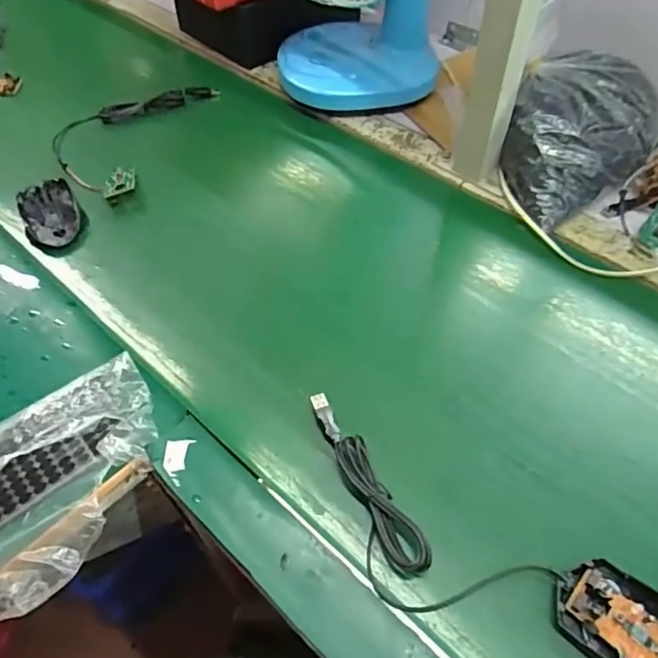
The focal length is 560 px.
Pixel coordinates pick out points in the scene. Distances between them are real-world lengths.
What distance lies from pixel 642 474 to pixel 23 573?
0.47m

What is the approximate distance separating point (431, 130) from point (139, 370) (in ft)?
1.55

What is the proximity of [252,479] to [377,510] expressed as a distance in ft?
0.34

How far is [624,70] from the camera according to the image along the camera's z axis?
0.64m

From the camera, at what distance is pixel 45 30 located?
1179 mm

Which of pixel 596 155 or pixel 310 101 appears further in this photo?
pixel 310 101

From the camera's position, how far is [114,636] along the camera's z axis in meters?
1.05

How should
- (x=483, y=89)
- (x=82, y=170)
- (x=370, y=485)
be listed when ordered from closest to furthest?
(x=370, y=485), (x=483, y=89), (x=82, y=170)

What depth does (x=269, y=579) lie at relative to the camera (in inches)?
15.53

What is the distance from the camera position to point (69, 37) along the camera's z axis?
1.21m

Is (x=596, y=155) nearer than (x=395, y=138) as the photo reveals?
Yes

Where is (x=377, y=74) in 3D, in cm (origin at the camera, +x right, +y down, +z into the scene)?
(6.2, -32.8, 73.4)

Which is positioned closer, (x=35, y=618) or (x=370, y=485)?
(x=370, y=485)

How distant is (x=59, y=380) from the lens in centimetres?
50.1

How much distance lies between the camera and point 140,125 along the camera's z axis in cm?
76.5

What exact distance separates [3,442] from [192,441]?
0.503 feet

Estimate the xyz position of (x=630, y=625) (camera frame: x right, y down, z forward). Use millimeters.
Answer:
(200, 197, 368)

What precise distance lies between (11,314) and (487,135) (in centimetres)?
52.4

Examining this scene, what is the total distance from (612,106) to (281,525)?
0.55 meters

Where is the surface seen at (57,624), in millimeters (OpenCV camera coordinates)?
(-512, 559, 1038)

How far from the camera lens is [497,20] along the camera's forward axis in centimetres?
53.4

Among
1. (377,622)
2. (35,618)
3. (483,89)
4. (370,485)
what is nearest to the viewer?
(377,622)

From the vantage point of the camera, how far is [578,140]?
59.9cm
